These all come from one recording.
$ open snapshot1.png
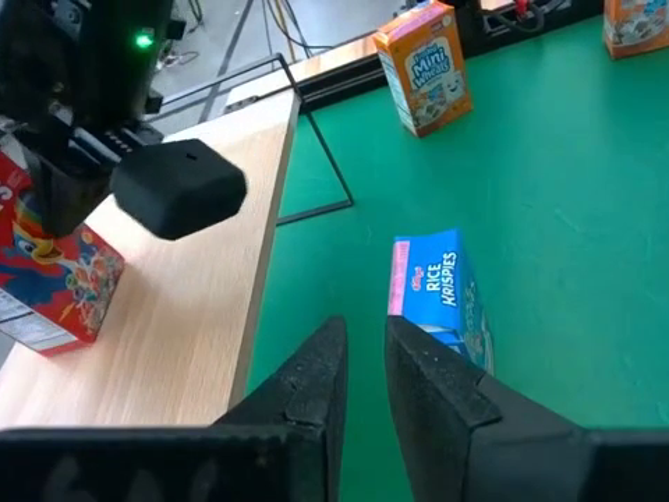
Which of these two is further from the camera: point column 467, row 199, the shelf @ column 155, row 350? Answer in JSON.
{"estimate": "point column 467, row 199"}
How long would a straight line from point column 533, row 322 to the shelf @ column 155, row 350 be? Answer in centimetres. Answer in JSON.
{"estimate_cm": 26.2}
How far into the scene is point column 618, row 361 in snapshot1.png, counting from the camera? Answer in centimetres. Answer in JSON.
{"estimate_cm": 29.6}
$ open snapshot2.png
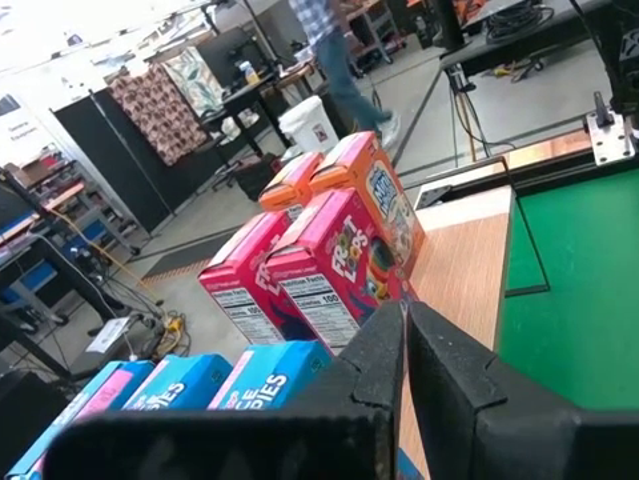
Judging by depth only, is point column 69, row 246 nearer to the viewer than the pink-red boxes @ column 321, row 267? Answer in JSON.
{"estimate": false}
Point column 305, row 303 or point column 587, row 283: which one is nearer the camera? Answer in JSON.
{"estimate": "point column 305, row 303"}
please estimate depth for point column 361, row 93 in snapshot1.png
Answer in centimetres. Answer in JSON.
{"estimate_cm": 64.2}
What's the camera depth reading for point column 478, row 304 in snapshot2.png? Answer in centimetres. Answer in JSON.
{"estimate_cm": 31.6}
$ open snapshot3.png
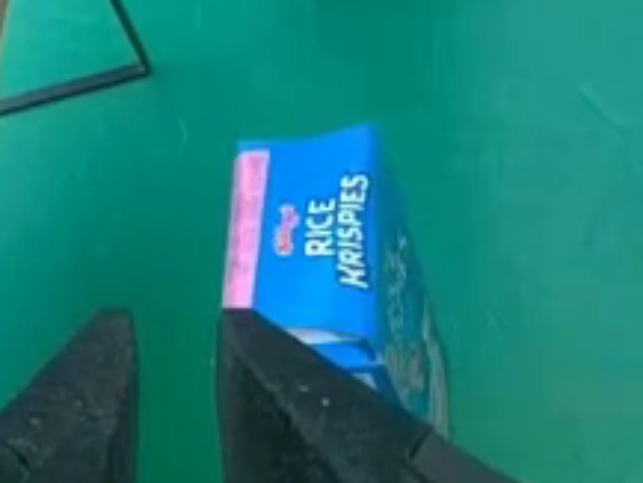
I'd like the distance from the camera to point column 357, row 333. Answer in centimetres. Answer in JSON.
{"estimate_cm": 22.9}
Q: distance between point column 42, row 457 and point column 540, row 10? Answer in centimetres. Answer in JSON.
{"estimate_cm": 41.4}
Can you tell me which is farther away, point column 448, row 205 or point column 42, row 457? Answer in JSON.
{"estimate": "point column 448, row 205"}
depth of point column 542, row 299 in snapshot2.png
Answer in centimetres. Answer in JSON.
{"estimate_cm": 47.8}
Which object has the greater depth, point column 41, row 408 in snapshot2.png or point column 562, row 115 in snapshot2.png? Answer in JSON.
{"estimate": "point column 562, row 115 in snapshot2.png"}
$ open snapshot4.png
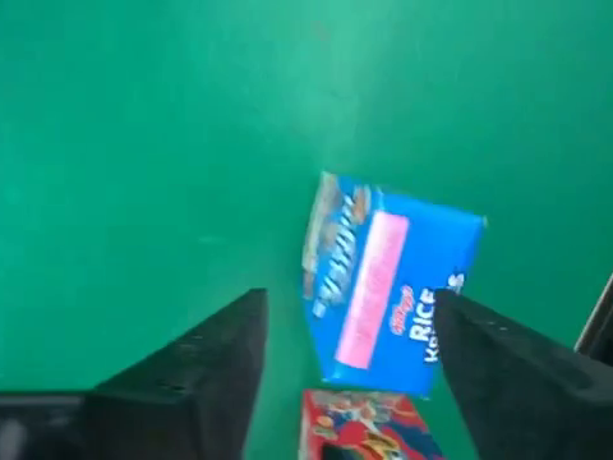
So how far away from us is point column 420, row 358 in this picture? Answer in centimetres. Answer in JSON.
{"estimate_cm": 14.4}
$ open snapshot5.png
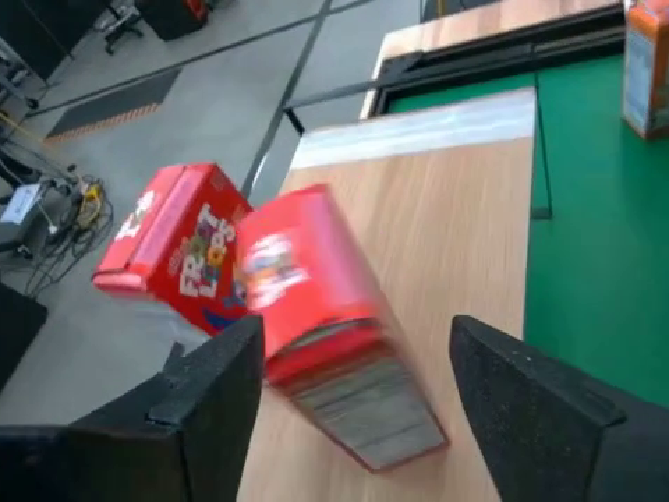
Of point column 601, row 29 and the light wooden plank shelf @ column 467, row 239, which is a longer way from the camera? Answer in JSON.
{"estimate": "point column 601, row 29"}
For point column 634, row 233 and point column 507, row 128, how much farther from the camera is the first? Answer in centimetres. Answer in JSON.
{"estimate_cm": 7.3}
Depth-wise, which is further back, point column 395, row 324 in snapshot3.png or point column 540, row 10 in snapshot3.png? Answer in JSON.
{"estimate": "point column 540, row 10 in snapshot3.png"}
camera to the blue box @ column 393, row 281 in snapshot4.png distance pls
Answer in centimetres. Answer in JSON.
{"estimate_cm": 14.0}
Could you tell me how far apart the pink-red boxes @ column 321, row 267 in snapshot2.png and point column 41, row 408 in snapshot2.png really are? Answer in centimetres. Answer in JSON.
{"estimate_cm": 235.8}
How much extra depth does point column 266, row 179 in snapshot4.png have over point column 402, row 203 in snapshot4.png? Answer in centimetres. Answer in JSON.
{"estimate_cm": 11.4}
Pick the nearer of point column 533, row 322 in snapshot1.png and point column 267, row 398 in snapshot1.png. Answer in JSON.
{"estimate": "point column 267, row 398 in snapshot1.png"}
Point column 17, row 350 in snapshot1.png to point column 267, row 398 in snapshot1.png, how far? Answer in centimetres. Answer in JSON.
{"estimate_cm": 32.6}
